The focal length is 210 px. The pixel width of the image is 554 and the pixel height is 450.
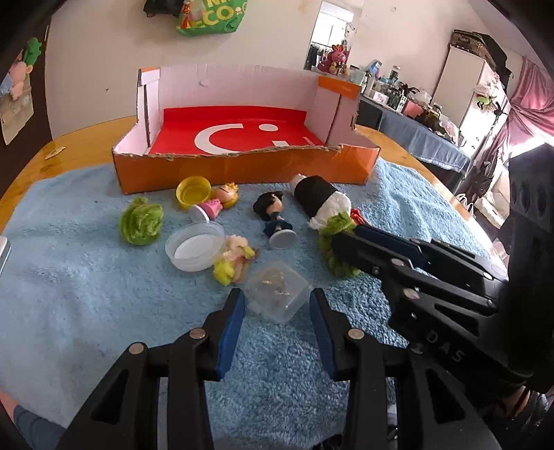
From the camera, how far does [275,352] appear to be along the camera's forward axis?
109 mm

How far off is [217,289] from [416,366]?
0.115m

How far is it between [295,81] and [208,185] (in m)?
0.277

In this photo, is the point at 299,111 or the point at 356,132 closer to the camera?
the point at 356,132

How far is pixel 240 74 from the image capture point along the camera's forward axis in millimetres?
268

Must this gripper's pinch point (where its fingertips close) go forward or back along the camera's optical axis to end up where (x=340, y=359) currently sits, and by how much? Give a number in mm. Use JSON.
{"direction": "back", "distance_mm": 64}

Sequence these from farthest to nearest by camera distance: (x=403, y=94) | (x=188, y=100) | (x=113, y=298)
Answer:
(x=403, y=94) > (x=188, y=100) > (x=113, y=298)

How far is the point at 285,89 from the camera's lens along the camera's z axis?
30.5 centimetres

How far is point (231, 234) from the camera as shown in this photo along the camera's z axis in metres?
0.158

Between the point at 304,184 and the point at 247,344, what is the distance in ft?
0.462

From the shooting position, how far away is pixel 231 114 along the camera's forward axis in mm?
314

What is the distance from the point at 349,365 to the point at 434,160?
1.424 m

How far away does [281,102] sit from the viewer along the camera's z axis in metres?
0.322

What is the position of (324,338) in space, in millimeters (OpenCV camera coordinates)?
(20, 42, 83)

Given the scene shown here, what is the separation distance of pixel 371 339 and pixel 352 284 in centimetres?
7.5

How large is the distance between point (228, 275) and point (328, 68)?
4.841ft

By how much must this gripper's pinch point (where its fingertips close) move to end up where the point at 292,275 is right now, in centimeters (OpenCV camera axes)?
(1.0, -1.1, 1.1)

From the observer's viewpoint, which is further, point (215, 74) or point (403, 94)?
point (403, 94)

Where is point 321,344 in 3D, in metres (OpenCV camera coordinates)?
(0.020, 0.048, 0.088)

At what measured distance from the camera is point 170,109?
27.0 cm

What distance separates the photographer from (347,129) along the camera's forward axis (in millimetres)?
265

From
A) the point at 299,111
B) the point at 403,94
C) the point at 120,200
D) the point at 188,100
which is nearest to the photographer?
the point at 120,200

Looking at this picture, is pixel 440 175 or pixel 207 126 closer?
pixel 207 126

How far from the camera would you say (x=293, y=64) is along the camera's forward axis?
0.989m

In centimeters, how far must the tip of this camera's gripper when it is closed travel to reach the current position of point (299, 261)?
3.4

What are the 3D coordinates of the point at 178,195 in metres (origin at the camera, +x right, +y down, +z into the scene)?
(-0.083, -0.037, 0.161)

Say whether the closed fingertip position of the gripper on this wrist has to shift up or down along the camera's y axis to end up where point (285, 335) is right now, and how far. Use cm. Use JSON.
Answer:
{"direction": "down", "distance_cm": 2.2}
